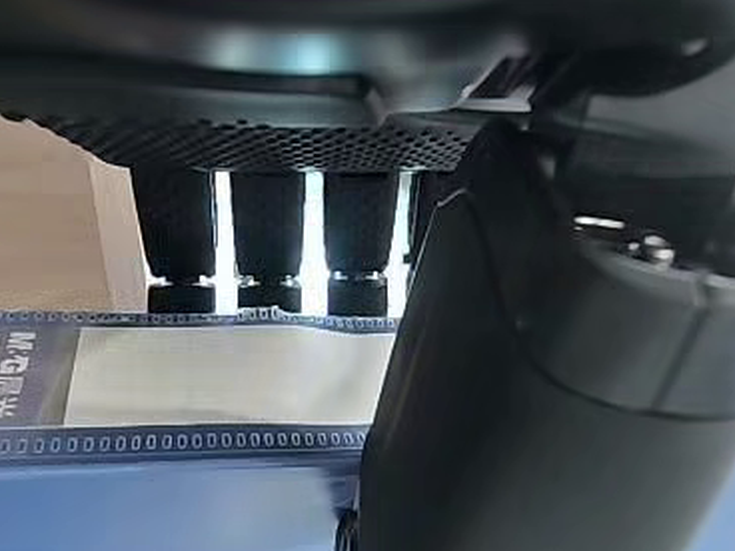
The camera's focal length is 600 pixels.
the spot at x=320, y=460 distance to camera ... 0.092 metres
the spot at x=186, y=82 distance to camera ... 0.059 metres
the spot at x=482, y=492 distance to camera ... 0.064 metres
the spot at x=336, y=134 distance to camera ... 0.087 metres
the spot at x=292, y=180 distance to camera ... 0.120 metres
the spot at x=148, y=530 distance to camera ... 0.094 metres
